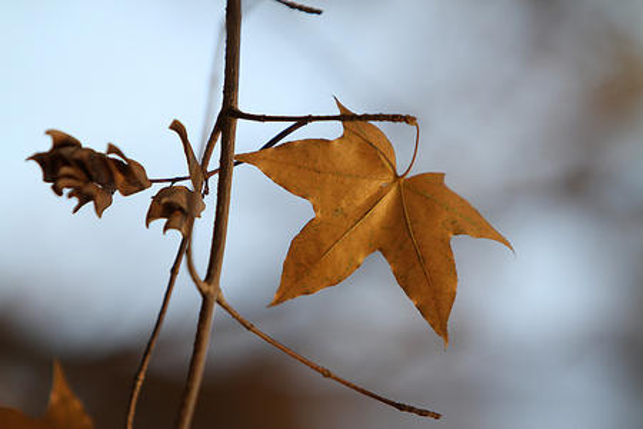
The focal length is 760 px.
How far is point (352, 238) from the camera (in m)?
0.258
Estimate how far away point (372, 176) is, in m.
0.263
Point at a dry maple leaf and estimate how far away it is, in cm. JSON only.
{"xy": [370, 216], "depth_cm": 26.3}
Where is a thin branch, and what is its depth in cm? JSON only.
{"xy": [320, 368], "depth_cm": 20.8}
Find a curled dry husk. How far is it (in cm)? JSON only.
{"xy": [89, 172], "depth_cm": 21.4}
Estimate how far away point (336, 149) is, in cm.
25.0
